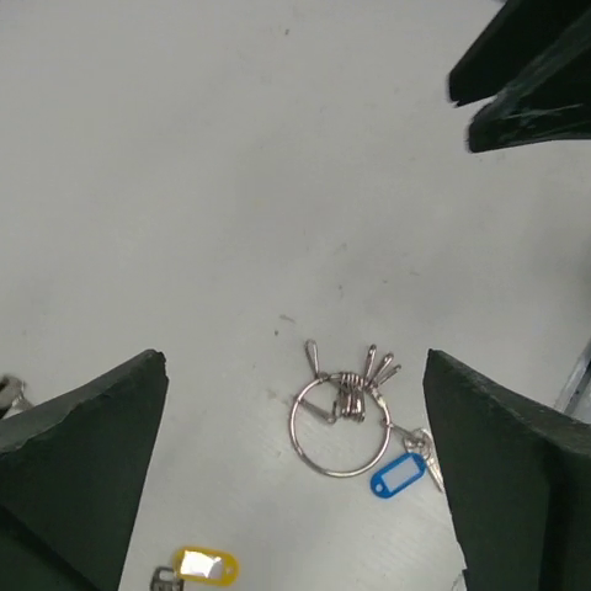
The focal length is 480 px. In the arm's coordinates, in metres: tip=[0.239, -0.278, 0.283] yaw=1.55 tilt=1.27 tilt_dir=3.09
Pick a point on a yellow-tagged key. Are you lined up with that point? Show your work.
Yellow-tagged key: pixel (201, 565)
Going straight down, the gripper lands at: (266, 444)
Gap right in the image ~ -0.045 m
Gap up in the image ~ -0.088 m
Image right, in the arm's axes = (cos(yaw), sin(yaw)) = (cos(1.55), sin(1.55)) = (0.021, 1.000)
Image up, in the arm's axes = (-sin(yaw), cos(yaw)) = (-1.000, 0.021)
Move = gap right * image right + gap up * image up = -0.045 * (0.021, 1.000) + (-0.088) * (-1.000, 0.021) = (0.087, -0.047) m
Goal = tip + move = (0.239, -0.278) + (0.087, -0.047) = (0.326, -0.325) m
Length of the move = sqrt(0.087**2 + (-0.047)**2) = 0.099 m
Lined up (within 0.02 m)? 0.099 >= 0.02, so no
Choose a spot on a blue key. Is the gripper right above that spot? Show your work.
Blue key: pixel (398, 474)
Going straight down, the gripper lands at: (266, 444)
Gap right in the image ~ 0.107 m
Gap up in the image ~ -0.022 m
Image right, in the arm's axes = (cos(yaw), sin(yaw)) = (cos(1.55), sin(1.55)) = (0.021, 1.000)
Image up, in the arm's axes = (-sin(yaw), cos(yaw)) = (-1.000, 0.021)
Move = gap right * image right + gap up * image up = 0.107 * (0.021, 1.000) + (-0.022) * (-1.000, 0.021) = (0.024, 0.107) m
Goal = tip + move = (0.239, -0.278) + (0.024, 0.107) = (0.263, -0.171) m
Length of the move = sqrt(0.024**2 + 0.107**2) = 0.110 m
Lined up (within 0.02 m)? 0.110 >= 0.02, so no
